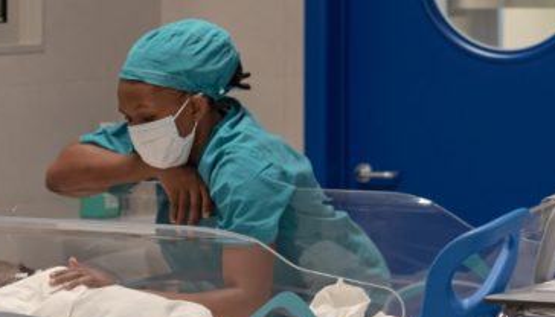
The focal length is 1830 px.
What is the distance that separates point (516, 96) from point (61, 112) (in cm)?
125

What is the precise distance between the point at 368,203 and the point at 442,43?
6.08 feet

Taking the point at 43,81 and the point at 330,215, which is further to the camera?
the point at 43,81

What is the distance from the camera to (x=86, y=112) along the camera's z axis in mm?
5068

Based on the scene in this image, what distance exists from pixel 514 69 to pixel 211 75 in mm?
1894

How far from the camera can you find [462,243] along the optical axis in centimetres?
255

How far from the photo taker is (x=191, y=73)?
10.9 feet

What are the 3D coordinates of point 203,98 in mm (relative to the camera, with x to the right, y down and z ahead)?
(-136, -110, 3348)

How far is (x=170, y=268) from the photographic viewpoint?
2850 millimetres

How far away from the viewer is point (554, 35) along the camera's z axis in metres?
5.03

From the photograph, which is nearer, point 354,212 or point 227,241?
point 227,241

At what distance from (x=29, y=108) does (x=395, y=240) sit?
1769 mm

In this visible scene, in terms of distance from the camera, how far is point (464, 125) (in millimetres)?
5135

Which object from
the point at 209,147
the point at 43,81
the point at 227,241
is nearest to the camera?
the point at 227,241

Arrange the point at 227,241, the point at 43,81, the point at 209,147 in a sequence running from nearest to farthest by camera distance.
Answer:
the point at 227,241 < the point at 209,147 < the point at 43,81

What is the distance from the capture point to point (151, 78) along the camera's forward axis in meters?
3.32

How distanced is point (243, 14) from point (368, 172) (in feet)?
1.92

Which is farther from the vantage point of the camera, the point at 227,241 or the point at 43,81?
the point at 43,81

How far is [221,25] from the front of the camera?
5285mm

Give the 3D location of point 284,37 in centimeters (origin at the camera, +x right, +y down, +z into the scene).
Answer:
(2, -34, 521)

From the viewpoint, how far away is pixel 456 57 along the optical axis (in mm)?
5129

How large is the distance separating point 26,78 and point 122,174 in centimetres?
145

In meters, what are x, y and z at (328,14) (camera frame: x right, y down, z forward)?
(0.14, -0.41, 5.17)
